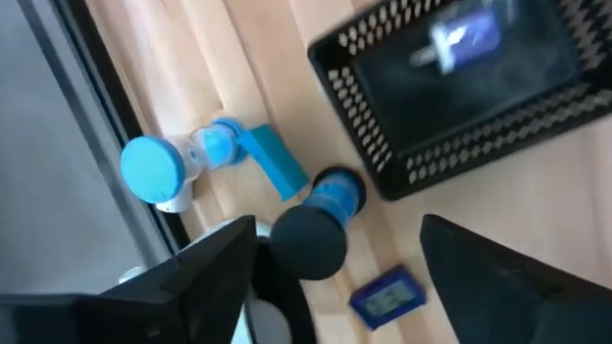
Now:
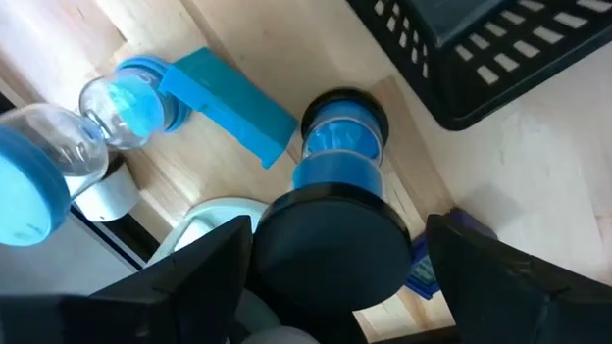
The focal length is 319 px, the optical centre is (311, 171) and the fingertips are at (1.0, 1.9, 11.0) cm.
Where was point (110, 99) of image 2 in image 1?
[207, 139]
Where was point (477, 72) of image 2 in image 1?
[409, 175]
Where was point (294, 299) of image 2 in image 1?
[281, 262]
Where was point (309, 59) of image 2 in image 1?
[325, 145]
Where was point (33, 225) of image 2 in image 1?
[163, 192]
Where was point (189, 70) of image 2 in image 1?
[256, 134]
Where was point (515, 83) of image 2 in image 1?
[419, 184]
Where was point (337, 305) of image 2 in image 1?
[303, 272]
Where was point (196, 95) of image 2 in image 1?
[255, 149]
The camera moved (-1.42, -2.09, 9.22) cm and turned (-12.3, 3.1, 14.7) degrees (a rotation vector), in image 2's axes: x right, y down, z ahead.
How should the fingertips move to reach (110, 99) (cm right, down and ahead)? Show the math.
In image 1: (207, 139)
Lens distortion: small
With the camera's turn undone = (207, 139) rotated by (12.3, -3.1, -14.7) degrees = (169, 99)
Parallax in x = 169 − 110 = 59 px
Pixels from centre = 169 − 311 = -142 px
Depth = (focal length × move right − pixels from centre × move ahead) ÷ parallax = (319 × (-1.42) − (-142) × 9.22) ÷ 59 = (-452.98 − (-1309.24)) ÷ 59 = 856.26 ÷ 59 = 14.5 cm
Right of the camera ≈ -9.3 cm
Down from the camera ≈ -3.3 cm
From the fingertips = (right, down, depth) − fingertips = (-9.3, -3.3, 14.5) − (1.0, 1.9, 11.0) = (-10.3, -5.2, 3.5) cm
Between the fingers? no
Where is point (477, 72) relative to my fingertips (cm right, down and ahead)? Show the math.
In image 1: (409, 175)
Lens distortion: small
With the camera's turn undone = (409, 175) rotated by (12.3, -3.1, -14.7) degrees = (382, 83)
Parallax in x = 382 − 477 = -95 px
Pixels from centre = 382 − 311 = 71 px
Depth = (focal length × move right − pixels from centre × move ahead) ÷ parallax = (319 × (-1.42) − 71 × 9.22) ÷ (-95) = (-452.98 − 654.62) ÷ (-95) = -1107.6 ÷ (-95) = 11.7 cm
Right of the camera = (x − centre x) × depth ÷ focal length = (477 − 311) × 11.7 ÷ 319 = 6.1 cm
Down from the camera = (y − centre y) × depth ÷ focal length = (72 − 171) × 11.7 ÷ 319 = -3.6 cm
From the fingertips = (right, down, depth) − fingertips = (6.1, -3.6, 11.7) − (1.0, 1.9, 11.0) = (5.1, -5.5, 0.7) cm
Between the fingers? no
